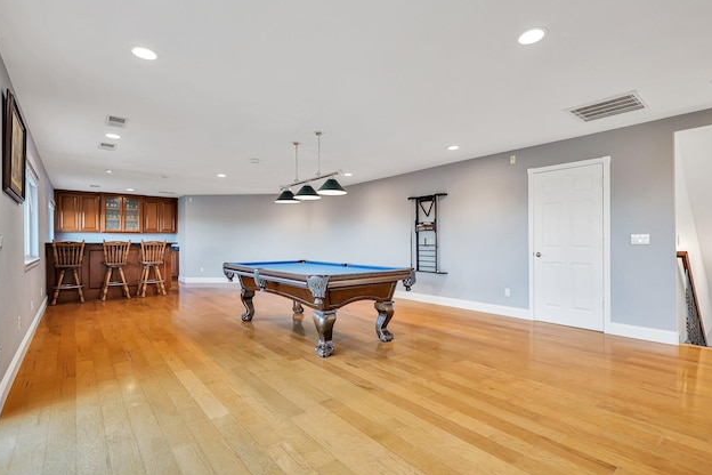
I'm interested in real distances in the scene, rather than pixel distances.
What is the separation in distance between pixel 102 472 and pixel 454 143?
176 inches

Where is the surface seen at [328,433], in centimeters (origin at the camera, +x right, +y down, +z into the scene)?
(-15, 108, 203)

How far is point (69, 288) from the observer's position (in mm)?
6203

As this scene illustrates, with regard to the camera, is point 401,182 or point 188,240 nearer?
point 401,182

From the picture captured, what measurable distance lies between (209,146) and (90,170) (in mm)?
3012

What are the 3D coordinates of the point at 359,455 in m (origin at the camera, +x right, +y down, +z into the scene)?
(0.02, 1.08, 1.82)

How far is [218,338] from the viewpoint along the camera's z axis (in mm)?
4007

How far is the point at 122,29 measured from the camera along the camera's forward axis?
2.18m

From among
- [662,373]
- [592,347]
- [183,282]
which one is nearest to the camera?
[662,373]

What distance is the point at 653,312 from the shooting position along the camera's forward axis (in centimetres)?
387

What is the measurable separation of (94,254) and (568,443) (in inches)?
295

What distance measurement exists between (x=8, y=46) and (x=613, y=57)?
399cm

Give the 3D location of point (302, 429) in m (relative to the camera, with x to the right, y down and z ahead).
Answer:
(-0.30, 1.08, 2.07)

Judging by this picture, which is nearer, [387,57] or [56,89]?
[387,57]

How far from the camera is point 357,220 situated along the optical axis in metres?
7.60

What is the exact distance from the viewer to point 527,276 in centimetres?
492

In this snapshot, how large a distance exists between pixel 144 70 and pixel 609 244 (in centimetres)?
485

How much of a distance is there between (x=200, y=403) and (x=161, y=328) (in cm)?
248

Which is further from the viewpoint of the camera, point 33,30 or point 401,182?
point 401,182

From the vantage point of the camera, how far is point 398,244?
6688 millimetres

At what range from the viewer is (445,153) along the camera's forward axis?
5189mm

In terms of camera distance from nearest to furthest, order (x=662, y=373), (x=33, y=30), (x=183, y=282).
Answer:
(x=33, y=30) → (x=662, y=373) → (x=183, y=282)

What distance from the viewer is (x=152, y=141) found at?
14.9ft
